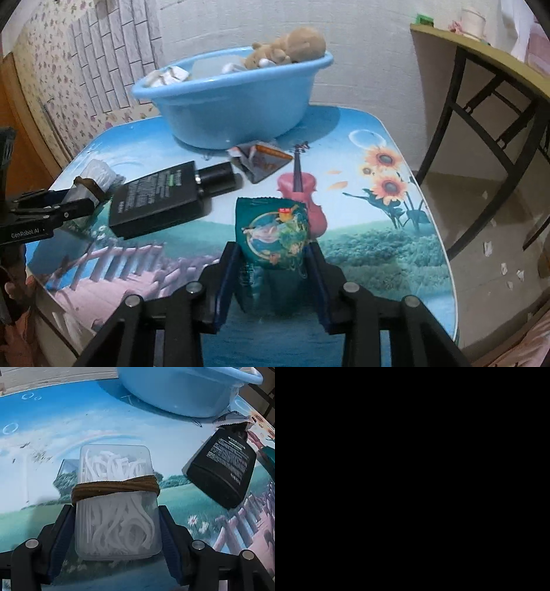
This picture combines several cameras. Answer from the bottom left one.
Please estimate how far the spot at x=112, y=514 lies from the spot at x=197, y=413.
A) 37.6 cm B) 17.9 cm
B) 17.9 cm
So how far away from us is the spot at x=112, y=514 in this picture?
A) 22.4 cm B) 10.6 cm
B) 10.6 cm
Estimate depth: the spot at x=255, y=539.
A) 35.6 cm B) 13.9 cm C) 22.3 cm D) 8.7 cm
B) 13.9 cm
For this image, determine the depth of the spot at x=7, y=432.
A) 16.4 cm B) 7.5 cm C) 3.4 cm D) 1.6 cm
A) 16.4 cm
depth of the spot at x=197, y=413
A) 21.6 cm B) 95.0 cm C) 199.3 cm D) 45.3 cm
A) 21.6 cm
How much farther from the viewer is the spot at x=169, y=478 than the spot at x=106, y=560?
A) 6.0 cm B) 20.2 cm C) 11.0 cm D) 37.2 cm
A) 6.0 cm
